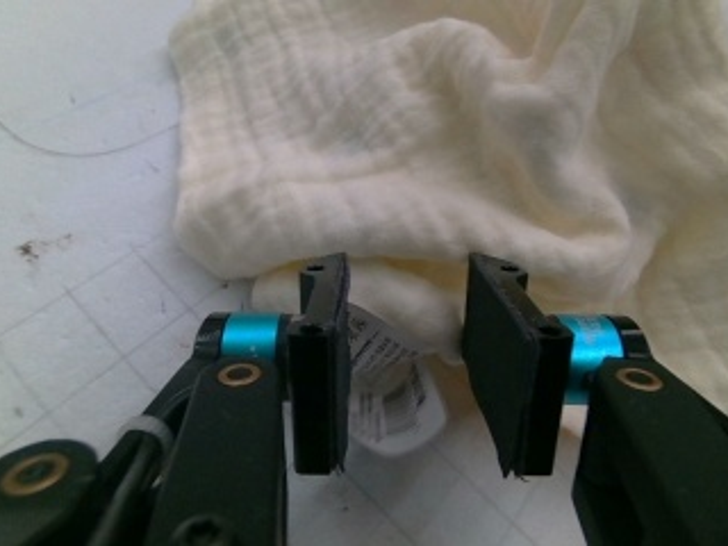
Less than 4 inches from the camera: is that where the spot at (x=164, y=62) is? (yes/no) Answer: no
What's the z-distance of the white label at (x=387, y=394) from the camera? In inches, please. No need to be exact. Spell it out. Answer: four inches
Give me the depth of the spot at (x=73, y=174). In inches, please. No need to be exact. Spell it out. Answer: six inches
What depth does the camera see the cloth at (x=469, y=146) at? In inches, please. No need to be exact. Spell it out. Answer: four inches
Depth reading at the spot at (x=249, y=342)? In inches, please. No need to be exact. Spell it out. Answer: three inches
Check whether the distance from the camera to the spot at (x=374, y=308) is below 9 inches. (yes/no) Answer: yes
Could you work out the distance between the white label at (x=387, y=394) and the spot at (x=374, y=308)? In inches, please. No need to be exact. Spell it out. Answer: one inch
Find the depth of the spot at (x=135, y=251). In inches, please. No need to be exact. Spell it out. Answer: five inches
